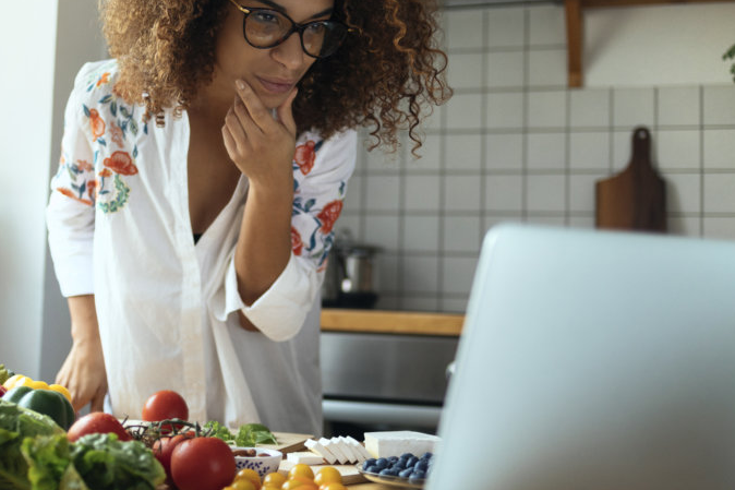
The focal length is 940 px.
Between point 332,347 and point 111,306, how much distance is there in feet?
3.51

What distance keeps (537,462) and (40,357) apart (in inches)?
64.6

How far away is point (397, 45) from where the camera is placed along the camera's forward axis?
4.32ft

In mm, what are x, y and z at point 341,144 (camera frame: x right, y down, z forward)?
(-40, -154, 1436)

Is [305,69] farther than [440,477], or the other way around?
[305,69]

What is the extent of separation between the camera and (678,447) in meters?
0.56

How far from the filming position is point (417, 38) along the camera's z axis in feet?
4.52

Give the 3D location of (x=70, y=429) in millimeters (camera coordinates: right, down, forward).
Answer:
(-245, 152, 764)

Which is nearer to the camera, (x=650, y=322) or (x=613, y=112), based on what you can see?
(x=650, y=322)

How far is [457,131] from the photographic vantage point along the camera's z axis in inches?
119

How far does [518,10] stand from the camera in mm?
2970

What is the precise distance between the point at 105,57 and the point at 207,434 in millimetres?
1509

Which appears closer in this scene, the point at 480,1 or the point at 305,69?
the point at 305,69

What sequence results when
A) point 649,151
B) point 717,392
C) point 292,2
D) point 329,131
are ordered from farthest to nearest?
point 649,151, point 329,131, point 292,2, point 717,392

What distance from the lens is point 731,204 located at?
2.79 meters

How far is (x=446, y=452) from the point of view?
18.5 inches

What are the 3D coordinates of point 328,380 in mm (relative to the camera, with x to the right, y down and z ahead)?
(-100, 344, 2407)

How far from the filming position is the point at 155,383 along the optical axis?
1.39 meters

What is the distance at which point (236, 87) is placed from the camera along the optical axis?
1.25 metres

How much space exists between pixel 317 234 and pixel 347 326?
3.55 ft

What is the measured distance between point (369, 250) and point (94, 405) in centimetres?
151

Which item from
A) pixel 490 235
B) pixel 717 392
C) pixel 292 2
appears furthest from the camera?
pixel 292 2

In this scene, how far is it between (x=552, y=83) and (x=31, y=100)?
1.64 meters
